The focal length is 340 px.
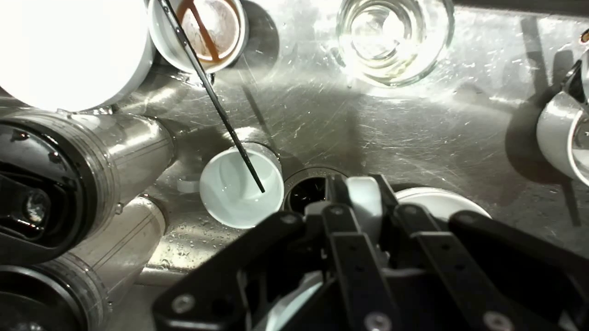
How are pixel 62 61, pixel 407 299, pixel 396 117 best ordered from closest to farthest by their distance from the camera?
pixel 407 299, pixel 62 61, pixel 396 117

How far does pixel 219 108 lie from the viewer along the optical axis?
326mm

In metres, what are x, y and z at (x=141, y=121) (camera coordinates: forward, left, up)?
(0.357, 0.164, 0.048)

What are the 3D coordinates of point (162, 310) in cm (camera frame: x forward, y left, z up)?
(7.9, 3.1, -3.4)

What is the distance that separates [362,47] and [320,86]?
2.48 inches

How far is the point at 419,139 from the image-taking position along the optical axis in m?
0.400

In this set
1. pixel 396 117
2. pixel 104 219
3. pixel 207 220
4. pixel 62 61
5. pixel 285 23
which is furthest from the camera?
pixel 207 220

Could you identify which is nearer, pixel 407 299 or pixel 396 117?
pixel 407 299

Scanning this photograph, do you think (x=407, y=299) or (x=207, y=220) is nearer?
(x=407, y=299)

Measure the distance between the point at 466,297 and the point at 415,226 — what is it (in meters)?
0.042

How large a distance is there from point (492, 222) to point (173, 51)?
303 millimetres

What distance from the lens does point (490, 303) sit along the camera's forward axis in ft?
0.242

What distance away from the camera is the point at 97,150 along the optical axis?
23.7cm

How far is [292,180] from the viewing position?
0.425 meters

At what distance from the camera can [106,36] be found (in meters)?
0.306

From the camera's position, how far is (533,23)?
35.5 centimetres

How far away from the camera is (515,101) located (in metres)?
0.381

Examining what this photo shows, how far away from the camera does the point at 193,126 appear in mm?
407

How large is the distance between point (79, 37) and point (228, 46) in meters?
0.135

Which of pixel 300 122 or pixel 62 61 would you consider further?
pixel 300 122

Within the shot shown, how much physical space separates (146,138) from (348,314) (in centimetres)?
31.6

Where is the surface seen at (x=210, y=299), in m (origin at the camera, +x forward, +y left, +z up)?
(0.084, 0.022, -0.033)

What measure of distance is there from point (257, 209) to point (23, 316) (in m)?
0.216
